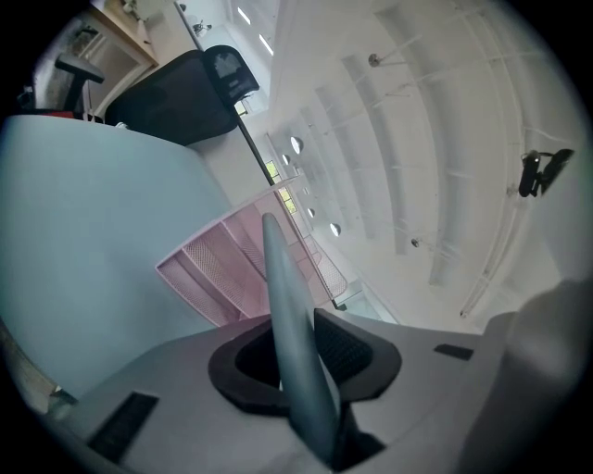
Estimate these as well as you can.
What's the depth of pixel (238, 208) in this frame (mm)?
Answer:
169 mm
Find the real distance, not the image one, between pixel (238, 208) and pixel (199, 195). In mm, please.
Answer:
381 mm
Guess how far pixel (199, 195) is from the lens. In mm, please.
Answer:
416 mm
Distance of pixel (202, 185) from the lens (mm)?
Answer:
459 mm
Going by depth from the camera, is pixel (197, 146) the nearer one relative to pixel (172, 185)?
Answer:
no
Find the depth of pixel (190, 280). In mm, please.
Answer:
232 mm
